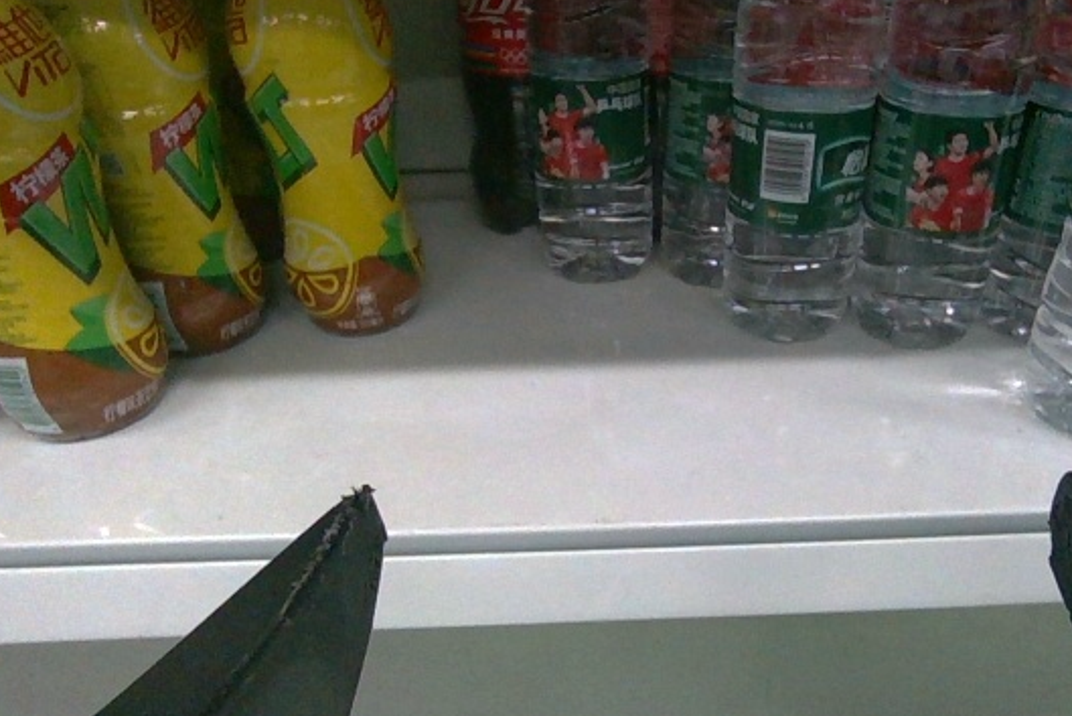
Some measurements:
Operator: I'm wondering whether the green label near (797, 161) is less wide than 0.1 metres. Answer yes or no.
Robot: Yes.
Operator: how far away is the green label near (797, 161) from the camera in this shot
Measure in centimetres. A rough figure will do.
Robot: Roughly 35 centimetres from the viewpoint.
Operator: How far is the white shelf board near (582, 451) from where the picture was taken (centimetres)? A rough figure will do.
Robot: 33 centimetres, roughly.
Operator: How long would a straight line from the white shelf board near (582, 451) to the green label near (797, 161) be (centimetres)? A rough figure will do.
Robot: approx 16 centimetres
